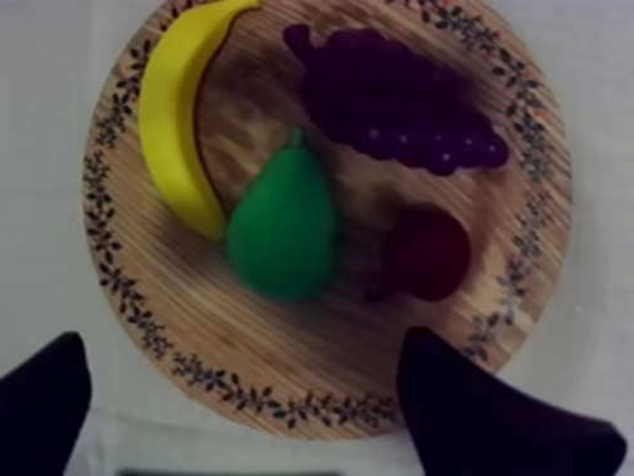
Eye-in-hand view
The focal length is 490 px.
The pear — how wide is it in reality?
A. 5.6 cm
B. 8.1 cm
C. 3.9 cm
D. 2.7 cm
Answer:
A.
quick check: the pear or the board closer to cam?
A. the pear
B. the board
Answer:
A.
